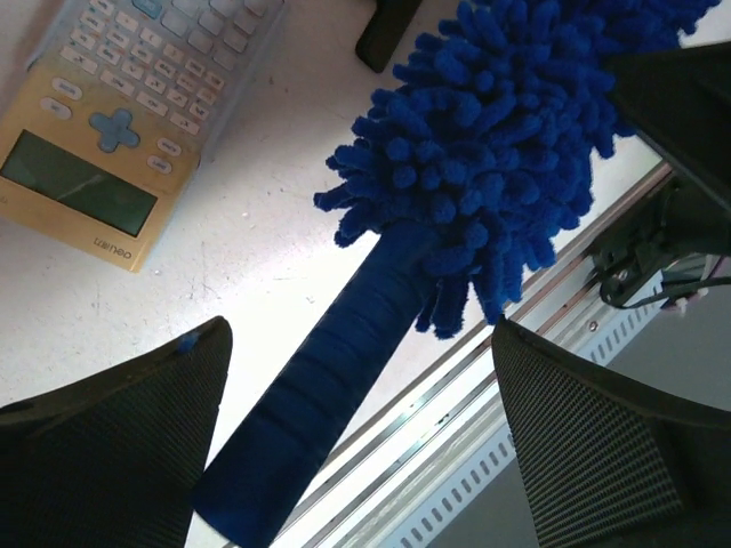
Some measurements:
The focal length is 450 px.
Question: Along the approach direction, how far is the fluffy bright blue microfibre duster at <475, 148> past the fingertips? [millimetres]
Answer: Something like 52 millimeters.

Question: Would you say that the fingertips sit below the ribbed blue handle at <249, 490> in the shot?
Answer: No.

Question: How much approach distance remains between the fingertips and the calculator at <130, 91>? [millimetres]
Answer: The calculator: 115 millimeters.

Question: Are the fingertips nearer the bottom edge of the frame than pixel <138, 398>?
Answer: No.

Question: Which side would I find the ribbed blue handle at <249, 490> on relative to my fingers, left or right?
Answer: Easy: left.

